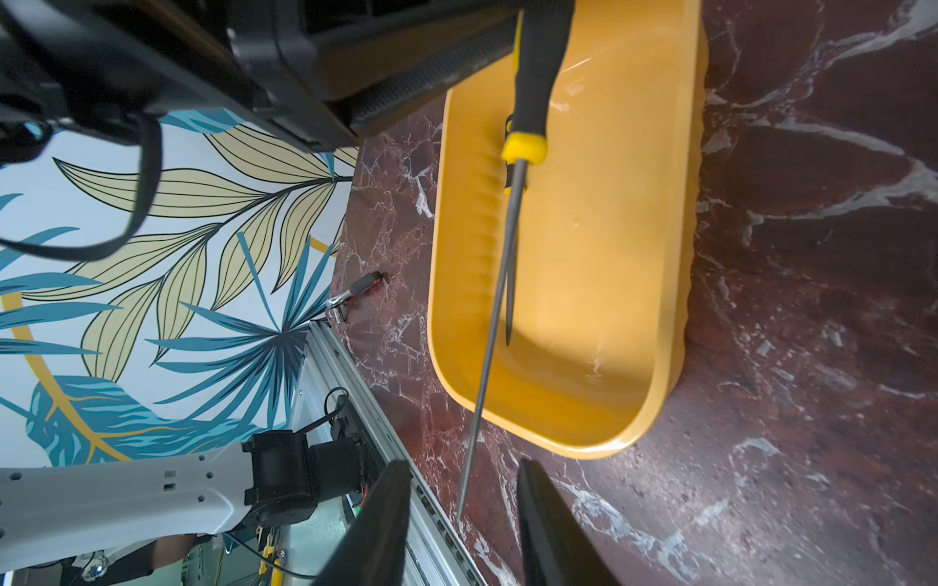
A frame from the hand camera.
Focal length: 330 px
Operator: The file @ (x=533, y=86), left or right of the fingertips, and how much?
Robot: right by 2.0 centimeters
Operator: How far left or right should I steer the arm to line up with the yellow tray @ (x=609, y=228)?
Robot: right by 9.5 centimeters
Operator: How far should the end effector advance along its axis to be level with the file @ (x=533, y=86)?
Robot: around 4.8 centimeters
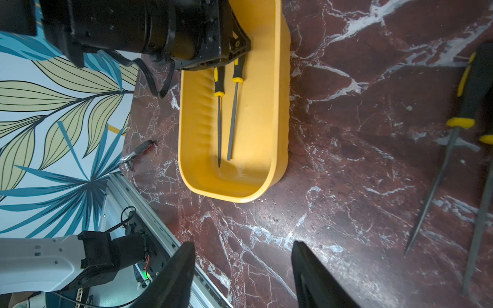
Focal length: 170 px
Operator: The storage box @ (x=278, y=106), left or right of the fingertips, and how much?
Robot: right by 3.5 centimeters
Operator: How far should the end effector advance along its axis to be level with the storage box @ (x=278, y=106)?
Robot: around 11.3 centimeters
